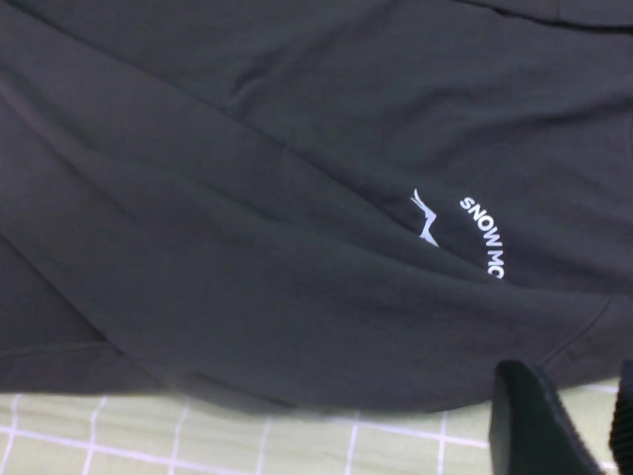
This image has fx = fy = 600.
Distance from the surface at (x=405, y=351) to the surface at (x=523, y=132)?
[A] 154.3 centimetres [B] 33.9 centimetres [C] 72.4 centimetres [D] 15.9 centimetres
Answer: D
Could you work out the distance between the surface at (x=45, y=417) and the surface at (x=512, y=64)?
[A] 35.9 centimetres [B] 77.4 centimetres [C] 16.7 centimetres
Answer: A
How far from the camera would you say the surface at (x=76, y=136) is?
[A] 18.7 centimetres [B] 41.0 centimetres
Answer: B
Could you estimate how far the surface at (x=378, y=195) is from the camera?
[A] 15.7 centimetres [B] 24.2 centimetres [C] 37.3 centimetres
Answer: C
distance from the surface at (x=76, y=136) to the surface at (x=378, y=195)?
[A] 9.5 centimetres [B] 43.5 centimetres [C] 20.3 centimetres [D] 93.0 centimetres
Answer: C
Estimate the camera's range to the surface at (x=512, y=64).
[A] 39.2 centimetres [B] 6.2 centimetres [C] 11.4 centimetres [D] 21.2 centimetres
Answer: A
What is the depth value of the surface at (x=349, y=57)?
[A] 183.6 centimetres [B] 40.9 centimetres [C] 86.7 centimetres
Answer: B
